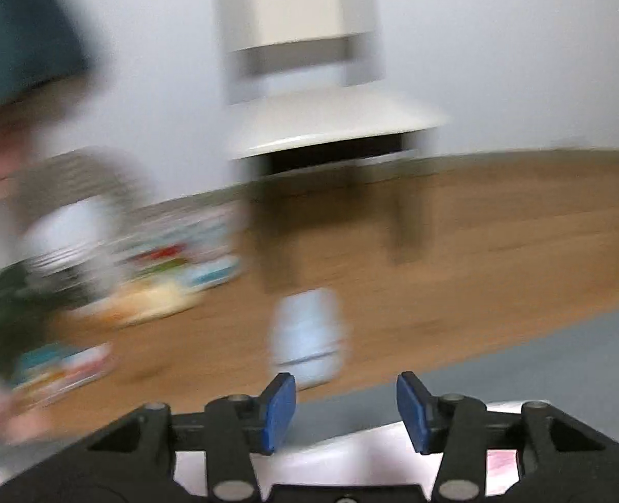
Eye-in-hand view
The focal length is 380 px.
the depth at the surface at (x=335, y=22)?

Approximately 947 mm.

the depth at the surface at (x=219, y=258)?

Approximately 1049 mm.

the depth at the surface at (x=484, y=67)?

Approximately 1118 mm.

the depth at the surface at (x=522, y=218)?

Approximately 1102 mm.

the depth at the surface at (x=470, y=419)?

Approximately 76 mm.

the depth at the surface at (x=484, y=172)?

Approximately 1332 mm.

